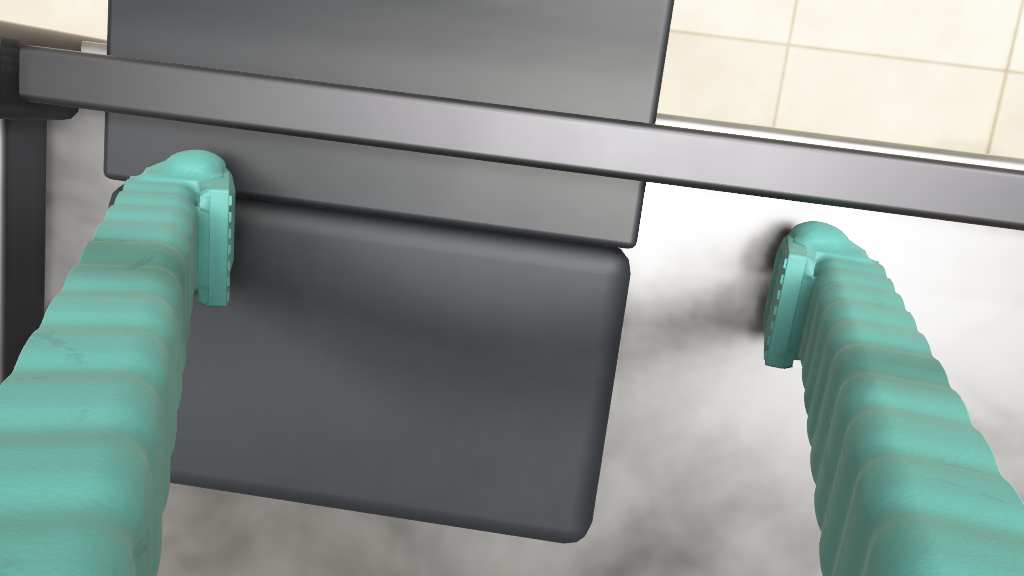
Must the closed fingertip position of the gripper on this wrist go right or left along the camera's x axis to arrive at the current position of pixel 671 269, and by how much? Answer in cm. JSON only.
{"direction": "right", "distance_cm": 6.6}

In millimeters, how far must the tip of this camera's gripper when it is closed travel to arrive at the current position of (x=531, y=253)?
9

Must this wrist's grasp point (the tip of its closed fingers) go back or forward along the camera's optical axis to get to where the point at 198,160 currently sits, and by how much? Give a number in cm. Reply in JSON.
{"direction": "back", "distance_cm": 2.8}

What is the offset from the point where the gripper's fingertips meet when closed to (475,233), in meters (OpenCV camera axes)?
(-0.011, -0.007, 0.005)

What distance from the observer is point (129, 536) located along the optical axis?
96 millimetres

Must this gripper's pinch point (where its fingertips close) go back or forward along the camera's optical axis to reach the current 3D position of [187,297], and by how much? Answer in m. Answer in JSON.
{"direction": "back", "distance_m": 0.091}

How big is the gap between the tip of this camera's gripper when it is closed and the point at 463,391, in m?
0.056

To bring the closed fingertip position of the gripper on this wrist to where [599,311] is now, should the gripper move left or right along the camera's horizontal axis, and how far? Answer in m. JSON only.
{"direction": "right", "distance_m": 0.034}

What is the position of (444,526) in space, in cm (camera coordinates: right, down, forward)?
(-2.9, 10.3, 36.2)

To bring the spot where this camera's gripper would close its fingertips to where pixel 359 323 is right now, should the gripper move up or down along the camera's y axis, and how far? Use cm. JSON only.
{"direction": "down", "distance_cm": 2.7}

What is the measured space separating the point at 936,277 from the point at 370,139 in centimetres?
22.2

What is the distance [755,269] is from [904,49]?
1010 mm

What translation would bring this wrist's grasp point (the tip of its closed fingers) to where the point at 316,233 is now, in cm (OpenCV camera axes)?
(-7.0, -0.7, 0.6)

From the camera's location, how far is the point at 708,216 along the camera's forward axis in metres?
0.328

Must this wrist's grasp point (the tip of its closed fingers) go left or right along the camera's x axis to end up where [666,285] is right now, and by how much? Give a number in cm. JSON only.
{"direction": "right", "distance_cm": 6.4}

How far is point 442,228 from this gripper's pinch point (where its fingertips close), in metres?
0.025

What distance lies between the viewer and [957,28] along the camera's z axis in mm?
1162

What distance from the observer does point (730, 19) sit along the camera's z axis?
118.4 centimetres

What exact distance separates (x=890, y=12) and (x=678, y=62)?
0.970 ft

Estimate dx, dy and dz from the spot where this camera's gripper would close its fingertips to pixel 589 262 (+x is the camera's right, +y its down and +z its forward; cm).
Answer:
(3.0, 0.4, 0.0)
